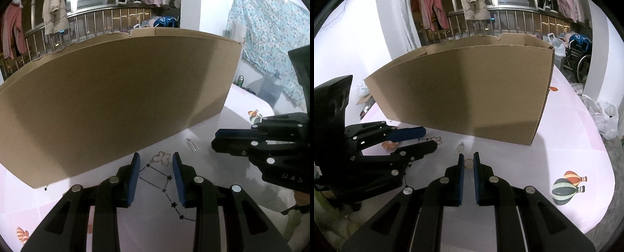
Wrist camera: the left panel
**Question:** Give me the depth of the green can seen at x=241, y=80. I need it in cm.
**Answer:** 120.5

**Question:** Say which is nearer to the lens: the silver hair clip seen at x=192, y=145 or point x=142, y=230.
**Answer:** point x=142, y=230

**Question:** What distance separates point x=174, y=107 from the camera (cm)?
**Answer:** 11.6

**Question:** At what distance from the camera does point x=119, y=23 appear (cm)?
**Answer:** 159.7

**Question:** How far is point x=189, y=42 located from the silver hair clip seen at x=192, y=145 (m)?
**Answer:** 0.105

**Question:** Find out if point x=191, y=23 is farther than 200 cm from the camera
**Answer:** No

